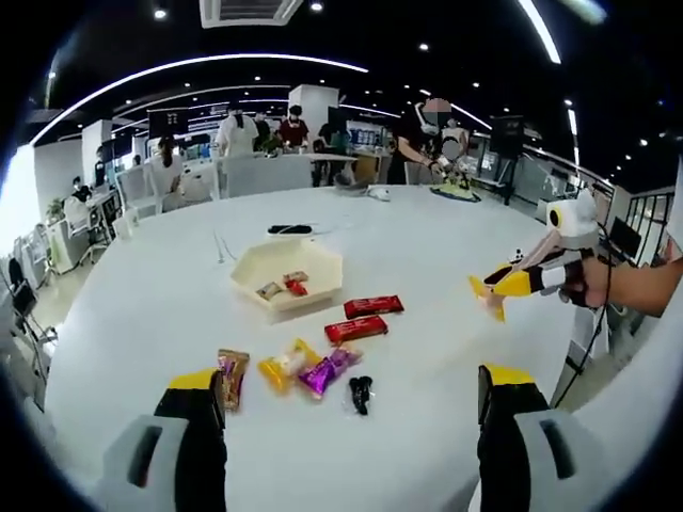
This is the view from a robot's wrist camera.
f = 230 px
1. Does the brown packet at [232, 373] lie beyond 0.3 feet of the camera?
yep
2. Tell me the distance between the camera and the point at [291, 115]. Give it in feet.
11 feet
3. Along the viewing direction, how far away is the point at [211, 137], in feet?
15 feet
4. How far is the point at [462, 235] from where the picture was taken, in feet?
2 feet
5. I'd like to know which is nearer the camera: the point at [223, 277] or the point at [381, 110].
the point at [223, 277]
6. Could you estimate how far the point at [303, 336] is from the camera, in feet?
1 foot
7. What distance is the point at [199, 196] from the camera at, in feet?
7 feet
8. In the actual world, the point at [291, 115] is how far from the point at [199, 196], in feet?
8 feet
